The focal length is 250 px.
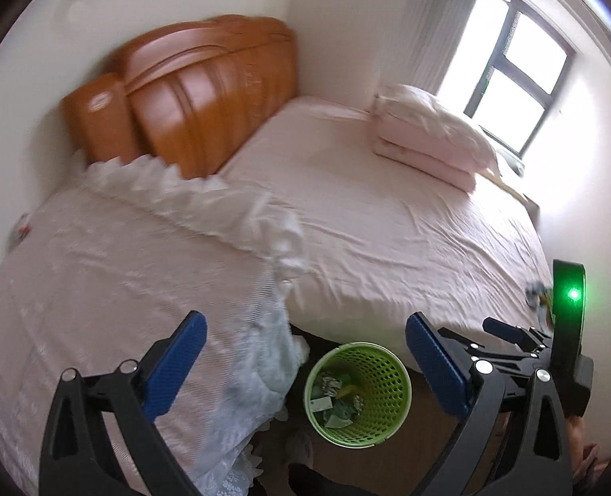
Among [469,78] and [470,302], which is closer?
[470,302]

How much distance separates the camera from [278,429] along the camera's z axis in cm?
80.6

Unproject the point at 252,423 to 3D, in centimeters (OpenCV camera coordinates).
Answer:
(-11.5, 38.3, 42.7)

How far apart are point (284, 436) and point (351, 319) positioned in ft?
2.060

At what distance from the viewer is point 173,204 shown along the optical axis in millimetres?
330

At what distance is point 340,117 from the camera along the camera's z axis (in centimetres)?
135.8

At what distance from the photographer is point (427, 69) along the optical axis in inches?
55.42

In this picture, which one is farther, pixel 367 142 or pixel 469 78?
pixel 469 78

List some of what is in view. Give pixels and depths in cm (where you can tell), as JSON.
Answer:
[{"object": "window", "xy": [517, 69]}, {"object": "bed", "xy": [390, 228], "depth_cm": 86.0}, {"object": "carved wooden headboard", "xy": [189, 96], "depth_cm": 57.2}, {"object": "green wastebasket", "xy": [390, 384], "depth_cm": 57.3}]

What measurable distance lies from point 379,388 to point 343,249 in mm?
445

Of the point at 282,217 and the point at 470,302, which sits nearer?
the point at 282,217

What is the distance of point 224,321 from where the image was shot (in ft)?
0.845

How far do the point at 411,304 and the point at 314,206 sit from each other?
0.459 meters

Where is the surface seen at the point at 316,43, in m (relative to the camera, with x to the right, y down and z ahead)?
(0.074, -1.338, 1.199)

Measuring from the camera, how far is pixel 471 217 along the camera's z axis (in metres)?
1.033

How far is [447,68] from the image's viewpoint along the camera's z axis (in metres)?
1.330

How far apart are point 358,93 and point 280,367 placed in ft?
5.570

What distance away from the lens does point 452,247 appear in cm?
87.0
